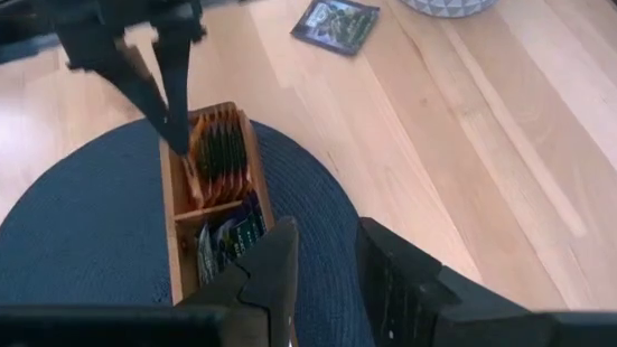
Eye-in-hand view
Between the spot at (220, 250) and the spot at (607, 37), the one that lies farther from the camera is the spot at (607, 37).
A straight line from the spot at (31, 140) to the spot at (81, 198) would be 11 centimeters long.
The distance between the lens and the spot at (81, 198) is 36 centimeters.
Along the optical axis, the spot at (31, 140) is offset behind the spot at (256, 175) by 10 centimeters.
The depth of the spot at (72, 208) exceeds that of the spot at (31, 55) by 16 centimeters.
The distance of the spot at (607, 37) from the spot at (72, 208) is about 55 centimeters.
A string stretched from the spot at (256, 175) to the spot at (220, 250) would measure 6 centimeters.
